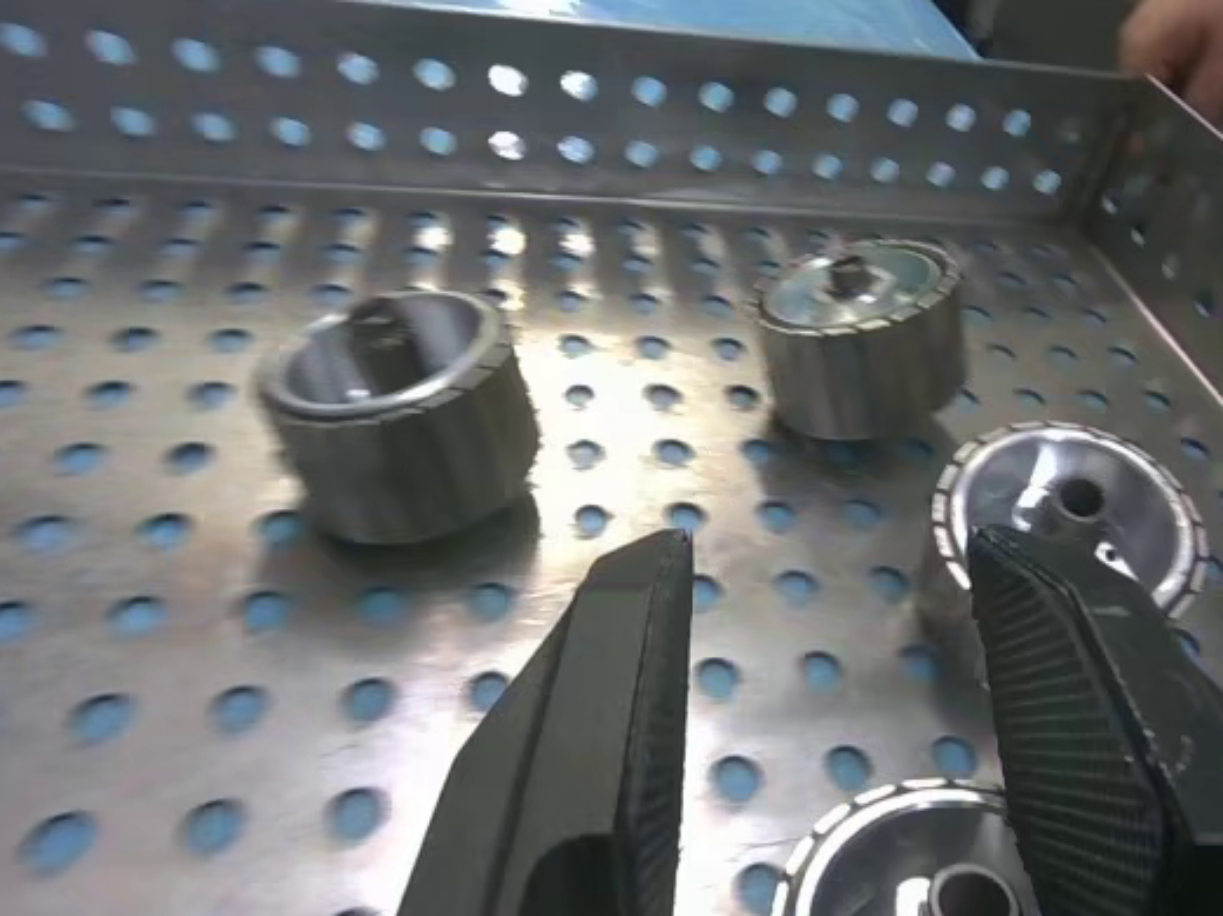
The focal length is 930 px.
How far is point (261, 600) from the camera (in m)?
0.130
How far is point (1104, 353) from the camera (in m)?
0.202
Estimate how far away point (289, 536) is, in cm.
13.8
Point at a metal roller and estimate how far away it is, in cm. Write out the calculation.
Pixel: (397, 409)
Edges: (291, 466), (517, 369)
Apparent span = √((517 − 291)² + (466 − 369)²) = 246 px
True span ≈ 3.5 cm
Distance = focal length × true span / apparent span = 930 × 3.5 / 246 = 13.2 cm
